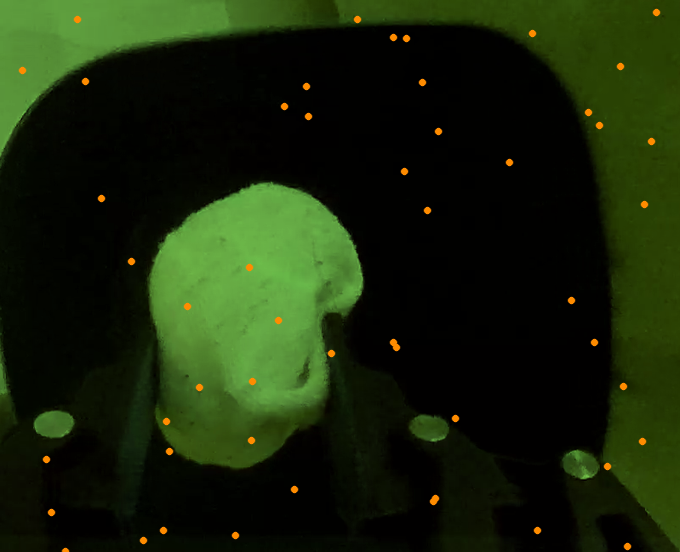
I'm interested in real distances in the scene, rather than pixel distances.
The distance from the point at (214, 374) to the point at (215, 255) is 3 cm.
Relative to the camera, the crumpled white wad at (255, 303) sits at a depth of 11 cm.
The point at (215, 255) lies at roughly 11 cm from the camera.
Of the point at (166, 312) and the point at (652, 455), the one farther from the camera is the point at (652, 455).
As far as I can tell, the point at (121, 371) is 9 cm from the camera.
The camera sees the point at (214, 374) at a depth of 10 cm.
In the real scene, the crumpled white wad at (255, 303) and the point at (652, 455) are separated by 21 cm, point to point.
